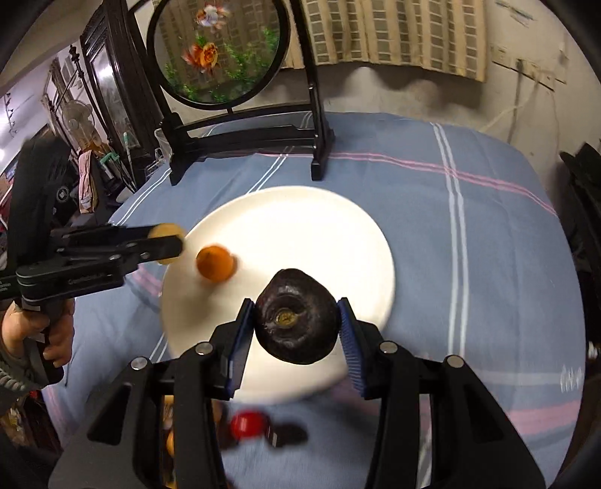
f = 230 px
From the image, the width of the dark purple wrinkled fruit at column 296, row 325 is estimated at 4.5 cm.
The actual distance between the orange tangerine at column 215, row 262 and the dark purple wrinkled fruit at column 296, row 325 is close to 17.1 cm.
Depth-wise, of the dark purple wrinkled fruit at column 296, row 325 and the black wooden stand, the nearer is the dark purple wrinkled fruit.
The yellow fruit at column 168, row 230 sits 17.5 cm from the camera.
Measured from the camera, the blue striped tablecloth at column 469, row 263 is 20.4 cm away.
